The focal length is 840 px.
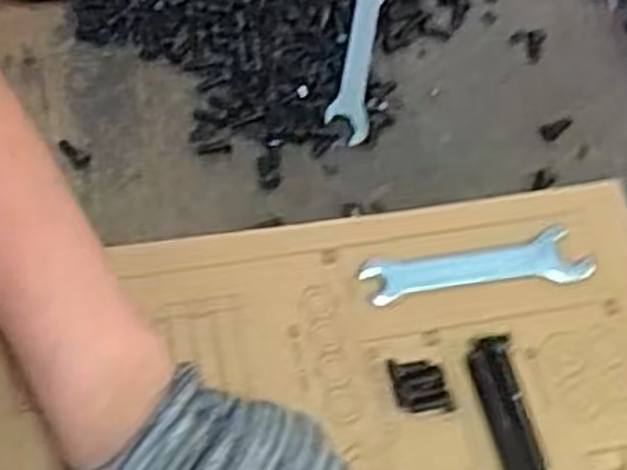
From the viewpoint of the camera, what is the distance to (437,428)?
395 millimetres

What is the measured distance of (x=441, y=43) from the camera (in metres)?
0.53

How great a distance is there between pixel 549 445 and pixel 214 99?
0.817 feet

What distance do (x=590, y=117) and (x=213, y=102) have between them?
0.23 m

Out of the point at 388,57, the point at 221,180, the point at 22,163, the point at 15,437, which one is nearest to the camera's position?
the point at 22,163

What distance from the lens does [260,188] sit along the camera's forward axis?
46.2cm

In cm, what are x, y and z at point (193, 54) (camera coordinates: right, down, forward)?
(-7.2, -10.8, 49.0)

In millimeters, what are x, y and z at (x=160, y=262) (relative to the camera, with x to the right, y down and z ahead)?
(-73, 13, 396)

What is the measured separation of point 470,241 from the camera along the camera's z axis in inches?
16.88

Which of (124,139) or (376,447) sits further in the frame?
(124,139)

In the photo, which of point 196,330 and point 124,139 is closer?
point 196,330

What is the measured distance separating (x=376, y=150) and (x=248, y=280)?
12.7 cm

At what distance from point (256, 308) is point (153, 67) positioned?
6.92 inches

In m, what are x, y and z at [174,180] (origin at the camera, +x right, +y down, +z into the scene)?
(-0.078, -0.031, 0.460)

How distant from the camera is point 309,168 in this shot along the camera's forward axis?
0.47 meters

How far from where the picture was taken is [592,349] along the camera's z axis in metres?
0.42

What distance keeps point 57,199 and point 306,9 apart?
9.66 inches

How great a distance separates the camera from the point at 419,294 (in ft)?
1.36

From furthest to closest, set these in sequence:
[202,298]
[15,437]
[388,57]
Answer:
[388,57] > [202,298] > [15,437]

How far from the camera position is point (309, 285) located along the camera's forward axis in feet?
1.33

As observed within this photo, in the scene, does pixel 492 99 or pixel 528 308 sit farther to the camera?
pixel 492 99

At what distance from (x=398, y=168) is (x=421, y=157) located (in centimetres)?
1.7

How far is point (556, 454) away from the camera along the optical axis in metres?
0.40
